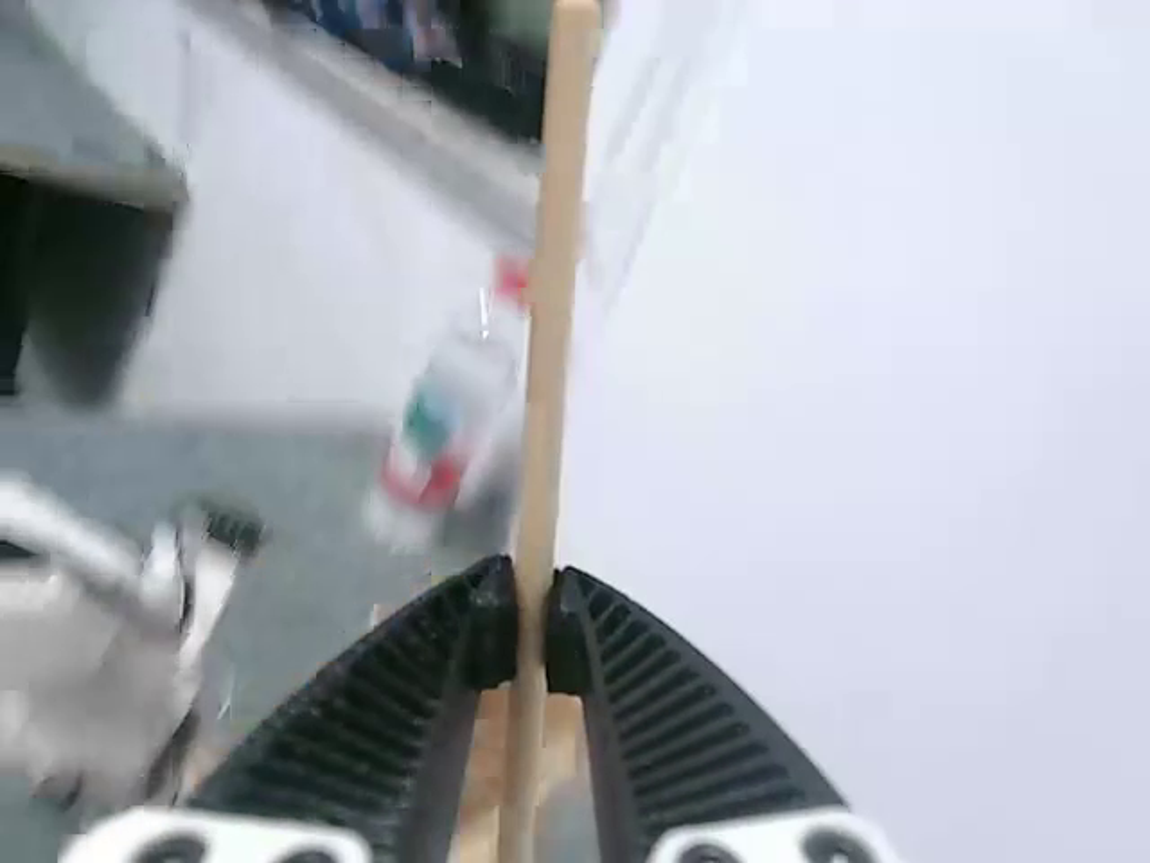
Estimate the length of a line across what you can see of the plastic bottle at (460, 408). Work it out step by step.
Actual span ~ 6.4 cm
Opposite edges: (415, 385), (493, 425)
Span in pixels = sqrt((493 - 415)**2 + (425 - 385)**2) = 88 px
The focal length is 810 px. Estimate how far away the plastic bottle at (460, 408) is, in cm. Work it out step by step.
Distance from the camera = focal length * actual span / span in pixels = 810 * 6.4 / 88 = 58.9 cm
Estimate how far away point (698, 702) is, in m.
0.095
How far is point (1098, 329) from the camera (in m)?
0.411
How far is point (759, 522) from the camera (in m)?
0.519
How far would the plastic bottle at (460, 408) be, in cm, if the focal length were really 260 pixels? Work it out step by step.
Distance from the camera = focal length * actual span / span in pixels = 260 * 6.4 / 88 = 18.9 cm
